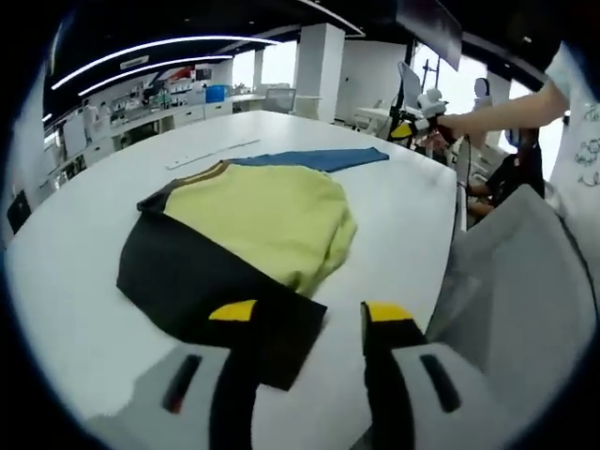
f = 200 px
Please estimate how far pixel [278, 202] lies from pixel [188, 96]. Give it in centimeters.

Close to 318.3 centimeters.

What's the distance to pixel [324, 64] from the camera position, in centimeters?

Roughly 331.6 centimeters.

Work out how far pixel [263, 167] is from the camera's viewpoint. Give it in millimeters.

Close to 401 millimeters.

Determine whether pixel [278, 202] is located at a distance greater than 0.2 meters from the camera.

Yes

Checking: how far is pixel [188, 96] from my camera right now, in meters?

Around 2.172 meters.

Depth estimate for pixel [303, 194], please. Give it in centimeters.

I'd estimate 31.7 centimeters.

